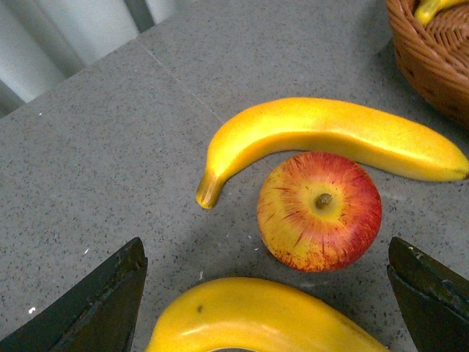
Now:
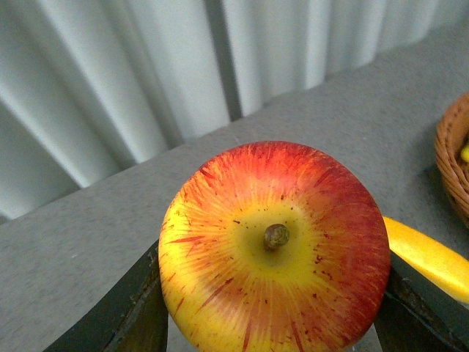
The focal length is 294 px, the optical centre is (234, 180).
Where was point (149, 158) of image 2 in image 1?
[42, 95]
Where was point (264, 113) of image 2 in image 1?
[180, 16]
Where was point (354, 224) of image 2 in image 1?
moved
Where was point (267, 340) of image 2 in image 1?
moved
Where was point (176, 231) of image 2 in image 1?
moved
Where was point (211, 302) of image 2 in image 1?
moved
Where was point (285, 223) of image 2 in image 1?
moved
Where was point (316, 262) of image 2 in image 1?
moved
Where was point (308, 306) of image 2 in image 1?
moved
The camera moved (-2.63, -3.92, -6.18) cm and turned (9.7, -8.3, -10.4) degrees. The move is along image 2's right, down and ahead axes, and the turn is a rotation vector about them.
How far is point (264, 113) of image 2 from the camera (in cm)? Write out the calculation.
Same point in image 1: (180, 16)
Lens distortion: small
With the camera's turn undone = (180, 16) rotated by (-9.7, 8.3, 10.4) degrees = (249, 74)
Disparity in y = 74 − 113 = -39 px
Pixels from centre = 74 − 180 = -106 px
Depth = (focal length × move down − pixels from centre × move ahead) / disparity = (294 × (-3.92) − (-106) × (-6.18)) / (-39) = (-1152.48 − 655.08) / (-39) = -1807.56 / (-39) = 46.3 cm
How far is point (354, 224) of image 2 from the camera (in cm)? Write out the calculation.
Same point in image 1: it moved, so can't triangulate
Estimated depth ≈ 7.4 cm
